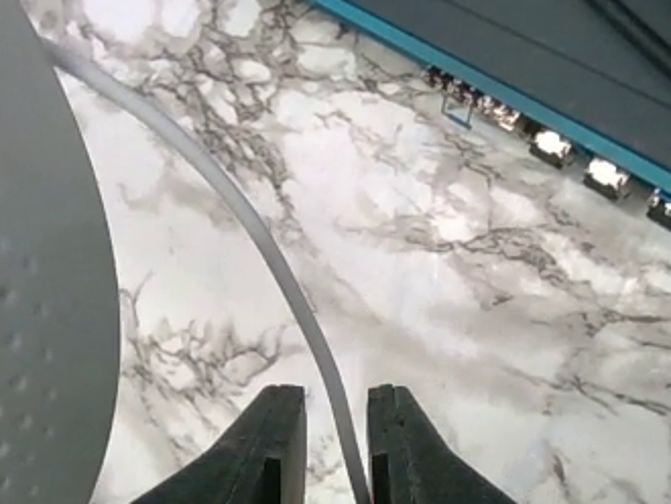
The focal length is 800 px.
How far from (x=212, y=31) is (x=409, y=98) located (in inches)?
4.98

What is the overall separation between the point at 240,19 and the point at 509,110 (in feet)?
0.584

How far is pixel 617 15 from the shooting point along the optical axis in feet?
0.777

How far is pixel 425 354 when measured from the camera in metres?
0.304

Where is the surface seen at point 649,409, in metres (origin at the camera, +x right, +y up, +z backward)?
(0.103, -0.052, -0.254)

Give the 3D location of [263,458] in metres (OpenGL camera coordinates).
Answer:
(-0.009, -0.027, -0.104)

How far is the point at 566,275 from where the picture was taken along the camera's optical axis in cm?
27.9

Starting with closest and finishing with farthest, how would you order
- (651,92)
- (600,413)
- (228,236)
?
(651,92) < (600,413) < (228,236)

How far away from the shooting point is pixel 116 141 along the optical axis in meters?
0.431

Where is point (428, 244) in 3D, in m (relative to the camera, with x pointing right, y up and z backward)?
(0.036, 0.003, -0.313)

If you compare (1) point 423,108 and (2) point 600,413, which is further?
(1) point 423,108

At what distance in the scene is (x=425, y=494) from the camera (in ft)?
0.293

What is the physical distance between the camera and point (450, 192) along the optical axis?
12.28 inches

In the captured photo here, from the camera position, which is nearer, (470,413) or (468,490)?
(468,490)

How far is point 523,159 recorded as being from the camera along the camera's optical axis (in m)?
0.298

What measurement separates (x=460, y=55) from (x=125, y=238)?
21.5 cm

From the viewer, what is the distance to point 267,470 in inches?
4.07

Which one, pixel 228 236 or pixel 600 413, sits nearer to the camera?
pixel 600 413

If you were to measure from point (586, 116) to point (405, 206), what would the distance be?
0.317ft

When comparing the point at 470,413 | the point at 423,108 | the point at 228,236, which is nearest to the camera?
the point at 470,413

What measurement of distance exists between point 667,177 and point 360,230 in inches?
5.41

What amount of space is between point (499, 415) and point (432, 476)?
19.6 centimetres

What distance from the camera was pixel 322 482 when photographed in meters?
0.319
